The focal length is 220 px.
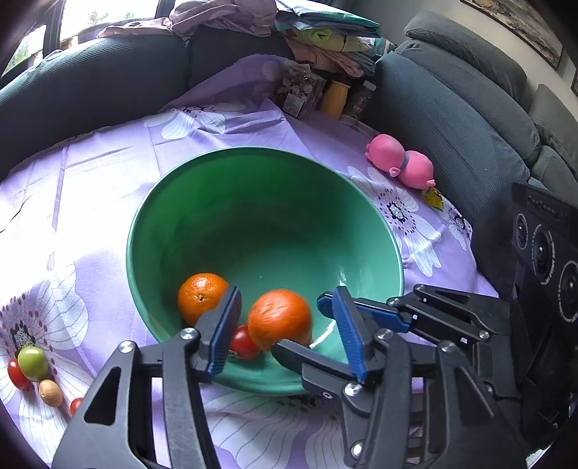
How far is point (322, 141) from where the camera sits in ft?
1.418

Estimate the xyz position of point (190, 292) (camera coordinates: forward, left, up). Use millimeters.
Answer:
(143, 70, -40)

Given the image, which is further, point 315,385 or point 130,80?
point 130,80

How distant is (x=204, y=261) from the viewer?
19.7 centimetres

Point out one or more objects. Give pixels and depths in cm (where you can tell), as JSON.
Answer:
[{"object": "tan fruit", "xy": [51, 392]}, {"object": "green fruit", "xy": [33, 363]}, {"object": "cherry tomato", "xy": [246, 343], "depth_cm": 14.4}, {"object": "green bowl", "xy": [361, 202], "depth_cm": 20.1}, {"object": "sofa", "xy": [452, 108], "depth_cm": 45.4}, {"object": "purple flowered cloth", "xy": [108, 173], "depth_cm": 22.2}]

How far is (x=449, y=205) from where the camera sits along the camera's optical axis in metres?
0.500

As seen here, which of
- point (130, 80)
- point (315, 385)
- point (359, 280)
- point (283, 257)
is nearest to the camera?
point (315, 385)

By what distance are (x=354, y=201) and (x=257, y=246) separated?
0.107 meters

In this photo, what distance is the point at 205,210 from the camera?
20.7 cm

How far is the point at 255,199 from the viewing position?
232 mm

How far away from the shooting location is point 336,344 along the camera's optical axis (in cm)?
16.4

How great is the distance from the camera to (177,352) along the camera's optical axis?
62 mm

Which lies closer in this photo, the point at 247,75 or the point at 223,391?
the point at 223,391

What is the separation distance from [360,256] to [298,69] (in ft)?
1.485

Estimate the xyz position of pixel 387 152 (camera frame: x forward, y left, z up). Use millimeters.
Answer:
(419, -208, 180)

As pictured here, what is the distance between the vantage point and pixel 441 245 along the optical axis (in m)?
0.363

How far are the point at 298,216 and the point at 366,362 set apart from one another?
190mm

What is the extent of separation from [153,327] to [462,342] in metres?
0.165
